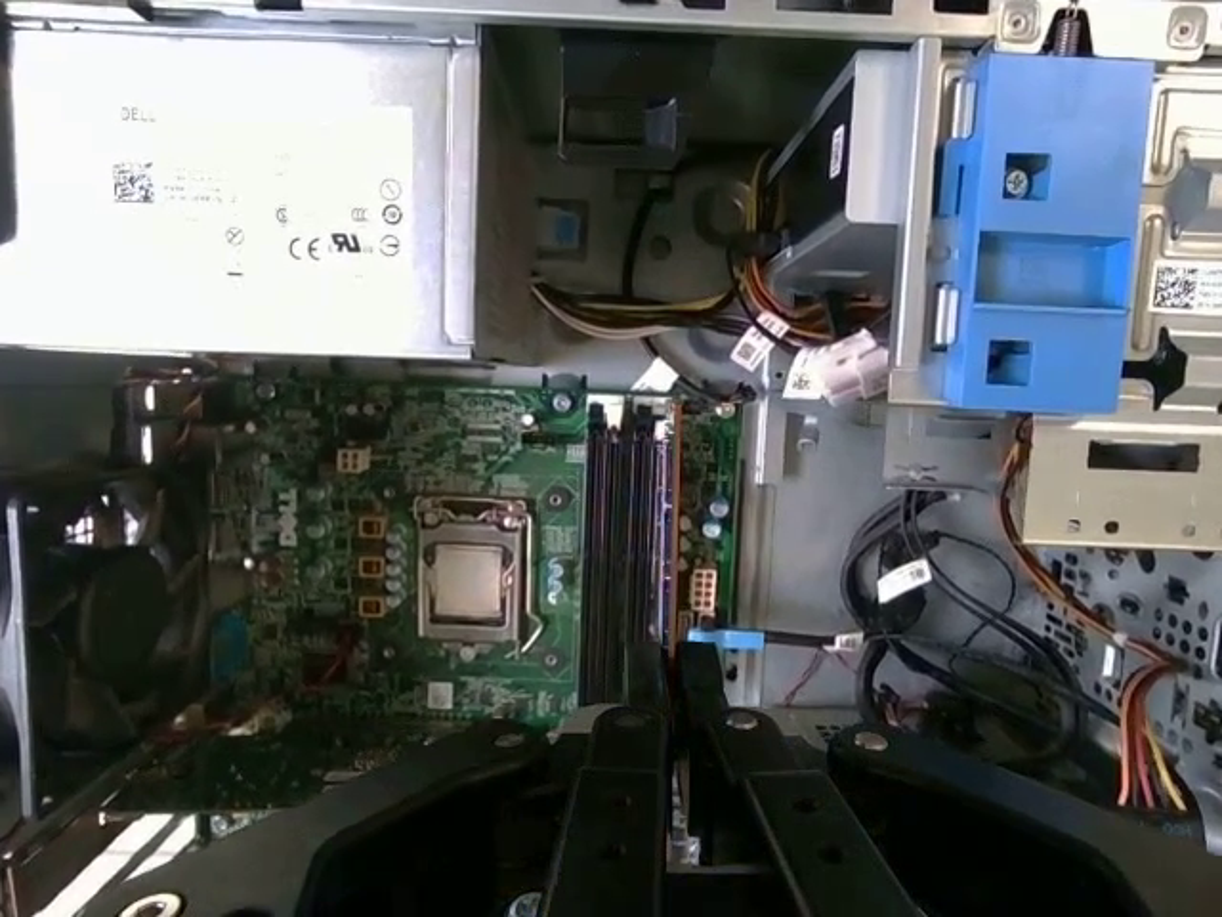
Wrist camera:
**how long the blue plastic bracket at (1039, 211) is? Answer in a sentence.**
Judging from the image, the blue plastic bracket at (1039, 211) is about 82 mm long.

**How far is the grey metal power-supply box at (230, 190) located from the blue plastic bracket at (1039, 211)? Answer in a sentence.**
The segment joining the grey metal power-supply box at (230, 190) and the blue plastic bracket at (1039, 211) has a length of 196 mm.

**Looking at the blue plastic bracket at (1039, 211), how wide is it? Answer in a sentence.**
To fit around the blue plastic bracket at (1039, 211), the fingers should spread 43 mm.

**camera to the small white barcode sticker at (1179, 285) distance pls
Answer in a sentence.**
In this image, the depth of the small white barcode sticker at (1179, 285) is roughly 186 mm.

